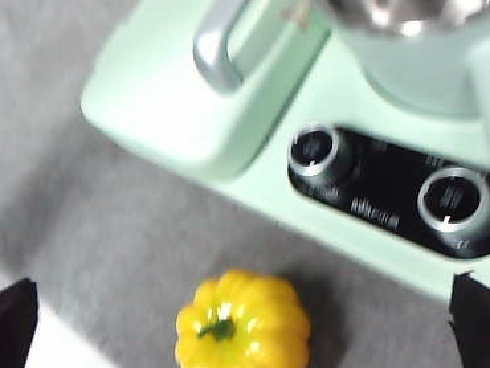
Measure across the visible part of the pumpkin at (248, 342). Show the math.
Real size ≈ 8.0 cm
Opposite edges: (176, 342), (309, 342)
Size in the image = 309 − 176 = 133 px
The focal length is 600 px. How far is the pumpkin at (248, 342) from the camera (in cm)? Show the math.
Distance from the camera = focal length × real size ÷ size in the image = 600 × 8.0 ÷ 133 = 36.1 cm
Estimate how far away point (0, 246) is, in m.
0.572
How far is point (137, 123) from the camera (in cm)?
40.9
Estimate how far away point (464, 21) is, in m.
0.250
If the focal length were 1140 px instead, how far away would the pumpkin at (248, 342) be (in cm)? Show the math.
Distance from the camera = focal length × real size ÷ size in the image = 1140 × 8.0 ÷ 133 = 68.6 cm
